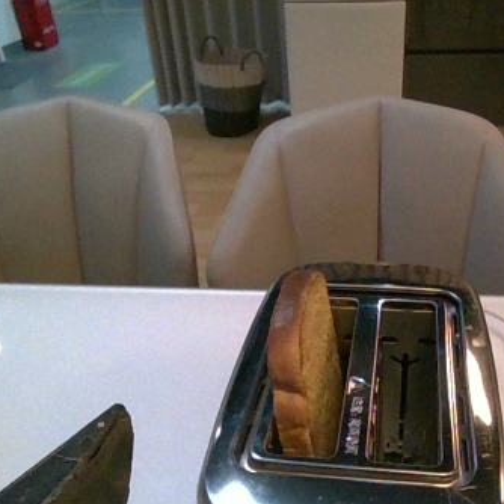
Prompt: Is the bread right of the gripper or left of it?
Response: left

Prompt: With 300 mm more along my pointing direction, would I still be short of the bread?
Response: nope

